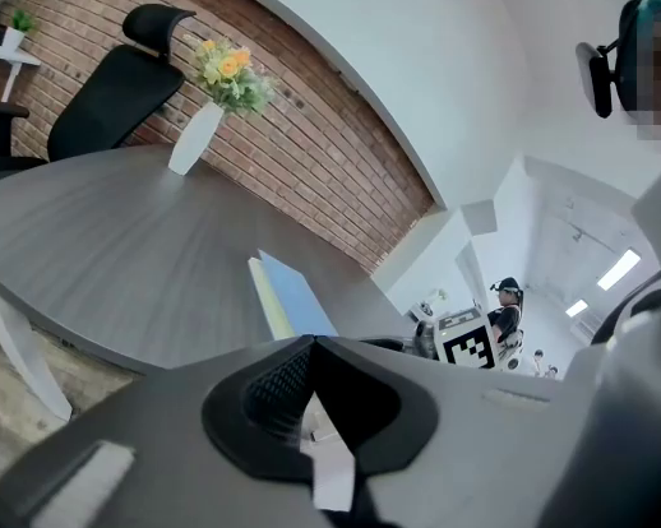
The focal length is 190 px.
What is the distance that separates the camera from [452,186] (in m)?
1.029

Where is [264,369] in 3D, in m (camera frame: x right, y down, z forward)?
(-0.025, 0.043, 0.070)

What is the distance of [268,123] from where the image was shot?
63.3 cm

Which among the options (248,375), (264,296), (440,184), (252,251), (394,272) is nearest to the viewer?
(248,375)

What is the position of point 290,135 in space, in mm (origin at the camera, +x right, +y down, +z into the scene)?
(-161, -538, 694)

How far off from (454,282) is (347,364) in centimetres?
247.0

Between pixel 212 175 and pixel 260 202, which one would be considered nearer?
pixel 212 175

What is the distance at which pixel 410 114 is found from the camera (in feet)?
2.281

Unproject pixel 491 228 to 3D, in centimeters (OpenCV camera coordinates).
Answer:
(116.6, -22.7, 117.3)

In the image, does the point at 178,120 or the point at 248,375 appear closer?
the point at 248,375

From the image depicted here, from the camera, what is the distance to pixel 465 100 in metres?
0.728

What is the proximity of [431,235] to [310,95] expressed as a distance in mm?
1047

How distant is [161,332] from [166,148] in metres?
0.656

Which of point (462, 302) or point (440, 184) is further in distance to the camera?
point (462, 302)

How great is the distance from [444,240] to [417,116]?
79.8cm

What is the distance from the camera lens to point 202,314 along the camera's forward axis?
0.186m

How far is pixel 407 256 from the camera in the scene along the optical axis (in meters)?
1.243

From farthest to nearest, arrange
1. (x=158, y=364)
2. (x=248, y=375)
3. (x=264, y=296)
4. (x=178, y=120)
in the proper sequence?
1. (x=178, y=120)
2. (x=264, y=296)
3. (x=158, y=364)
4. (x=248, y=375)

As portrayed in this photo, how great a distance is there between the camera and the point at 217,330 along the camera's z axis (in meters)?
0.186

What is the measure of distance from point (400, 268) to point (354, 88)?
1.051m

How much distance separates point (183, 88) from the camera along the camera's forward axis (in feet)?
1.394

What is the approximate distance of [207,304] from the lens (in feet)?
0.662

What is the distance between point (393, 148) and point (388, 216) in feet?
1.304
